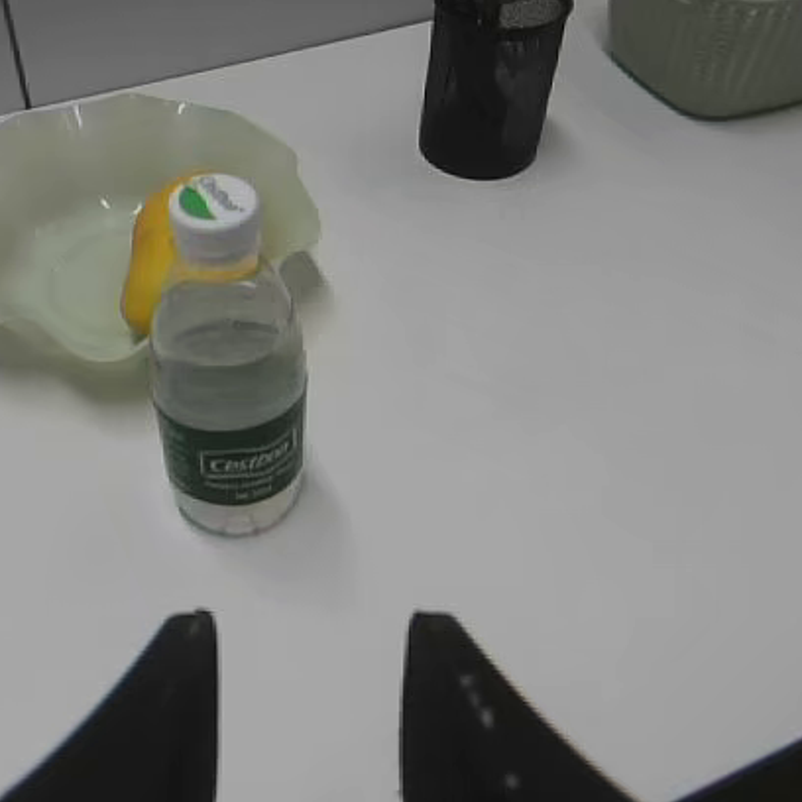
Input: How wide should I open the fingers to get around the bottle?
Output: Approx. 0.058 m.
